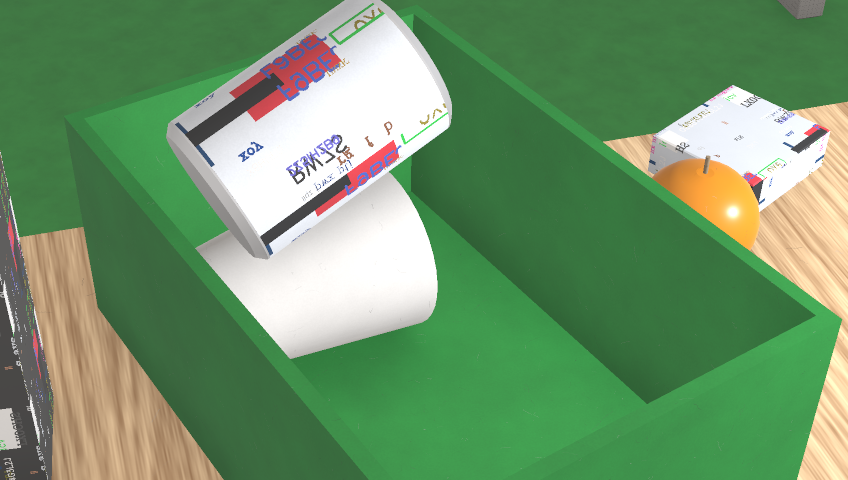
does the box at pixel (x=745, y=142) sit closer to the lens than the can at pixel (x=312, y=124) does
No.
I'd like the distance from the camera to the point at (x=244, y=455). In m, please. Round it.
About 0.58 metres.
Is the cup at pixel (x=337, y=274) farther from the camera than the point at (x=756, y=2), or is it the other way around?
The point at (x=756, y=2).
